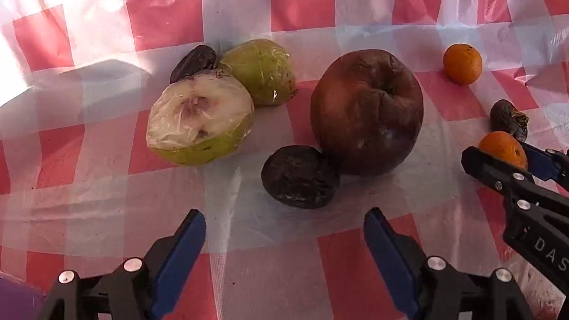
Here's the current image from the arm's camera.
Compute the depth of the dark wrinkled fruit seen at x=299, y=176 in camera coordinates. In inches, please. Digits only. 4.7
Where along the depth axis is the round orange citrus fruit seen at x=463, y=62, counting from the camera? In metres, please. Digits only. 0.170
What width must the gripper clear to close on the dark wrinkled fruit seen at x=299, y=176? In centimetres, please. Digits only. 3.7
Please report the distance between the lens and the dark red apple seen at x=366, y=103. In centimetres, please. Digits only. 10.8
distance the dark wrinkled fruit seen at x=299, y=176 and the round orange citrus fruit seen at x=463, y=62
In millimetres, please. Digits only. 175
